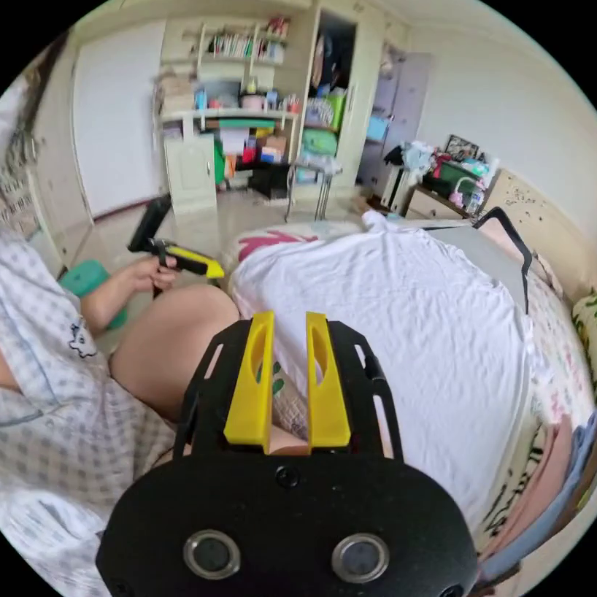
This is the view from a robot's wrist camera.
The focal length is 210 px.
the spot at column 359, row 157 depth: 226 centimetres.
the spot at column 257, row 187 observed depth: 217 centimetres.
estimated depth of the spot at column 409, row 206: 187 centimetres.
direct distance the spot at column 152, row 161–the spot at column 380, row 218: 240 centimetres.
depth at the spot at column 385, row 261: 43 centimetres.
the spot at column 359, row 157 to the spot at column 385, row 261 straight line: 258 centimetres.
